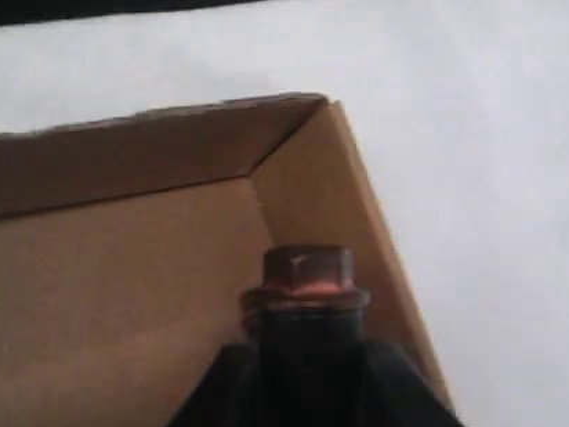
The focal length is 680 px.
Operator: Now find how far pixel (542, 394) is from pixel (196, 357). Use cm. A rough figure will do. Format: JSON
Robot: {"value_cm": 12}
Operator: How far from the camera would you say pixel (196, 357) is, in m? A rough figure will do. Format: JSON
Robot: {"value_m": 0.19}
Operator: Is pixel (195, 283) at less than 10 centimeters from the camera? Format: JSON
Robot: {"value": false}
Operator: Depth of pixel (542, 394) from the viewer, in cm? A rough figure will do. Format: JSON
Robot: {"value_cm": 23}
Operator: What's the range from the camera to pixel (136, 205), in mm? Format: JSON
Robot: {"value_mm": 199}
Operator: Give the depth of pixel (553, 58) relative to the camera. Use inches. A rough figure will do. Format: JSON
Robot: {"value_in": 11}
